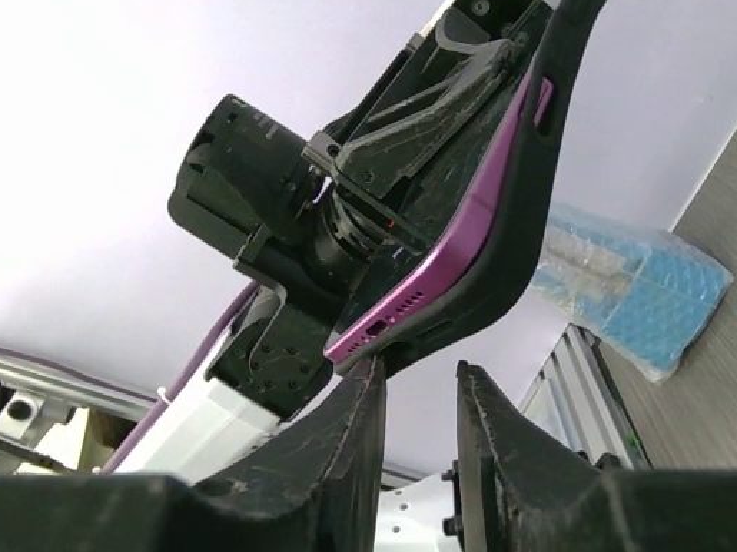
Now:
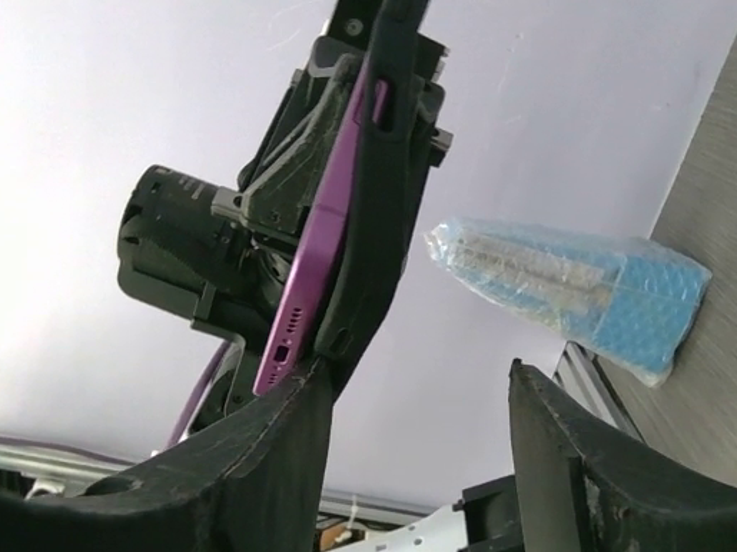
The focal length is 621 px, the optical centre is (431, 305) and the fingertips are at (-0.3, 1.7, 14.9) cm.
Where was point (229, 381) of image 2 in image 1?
[261, 329]
